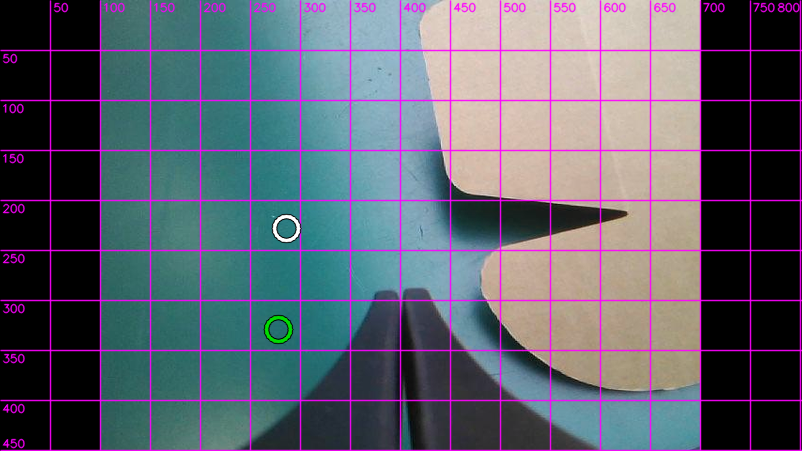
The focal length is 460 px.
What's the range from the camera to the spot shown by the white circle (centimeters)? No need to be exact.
32
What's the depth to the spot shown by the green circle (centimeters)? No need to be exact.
29
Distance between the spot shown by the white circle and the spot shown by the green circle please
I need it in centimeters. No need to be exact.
7
